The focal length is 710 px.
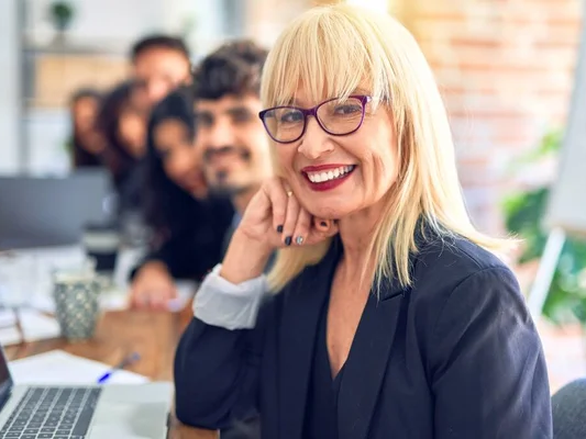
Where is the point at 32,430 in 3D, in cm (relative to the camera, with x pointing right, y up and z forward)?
(-37, -30, 101)

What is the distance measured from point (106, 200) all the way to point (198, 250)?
671 mm

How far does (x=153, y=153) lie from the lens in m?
2.36

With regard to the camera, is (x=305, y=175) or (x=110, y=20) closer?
(x=305, y=175)

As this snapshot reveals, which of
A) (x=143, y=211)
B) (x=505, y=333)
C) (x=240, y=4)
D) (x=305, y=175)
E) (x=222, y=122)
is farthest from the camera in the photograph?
(x=240, y=4)

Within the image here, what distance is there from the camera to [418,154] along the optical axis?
1.07 m

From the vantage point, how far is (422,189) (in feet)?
3.55

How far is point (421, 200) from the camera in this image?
1.09 m

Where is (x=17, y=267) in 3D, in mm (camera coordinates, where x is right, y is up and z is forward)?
(-709, -123, 1824)

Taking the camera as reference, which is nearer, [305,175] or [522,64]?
[305,175]

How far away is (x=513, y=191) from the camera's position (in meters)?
2.82

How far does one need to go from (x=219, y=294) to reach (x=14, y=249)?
142 cm

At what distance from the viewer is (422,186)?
108 centimetres

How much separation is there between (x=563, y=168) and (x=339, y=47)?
1286 mm

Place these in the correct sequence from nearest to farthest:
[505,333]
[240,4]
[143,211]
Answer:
[505,333] → [143,211] → [240,4]

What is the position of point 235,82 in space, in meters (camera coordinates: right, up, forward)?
(-0.15, 0.35, 1.81)

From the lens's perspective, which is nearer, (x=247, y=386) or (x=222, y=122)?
(x=247, y=386)

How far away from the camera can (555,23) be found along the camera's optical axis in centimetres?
286

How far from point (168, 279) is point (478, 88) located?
1509 mm

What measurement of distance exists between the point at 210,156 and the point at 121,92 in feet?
4.88

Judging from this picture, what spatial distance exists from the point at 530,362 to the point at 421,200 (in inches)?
11.5

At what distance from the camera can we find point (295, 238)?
1.22 metres

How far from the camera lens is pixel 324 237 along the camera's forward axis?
123 centimetres
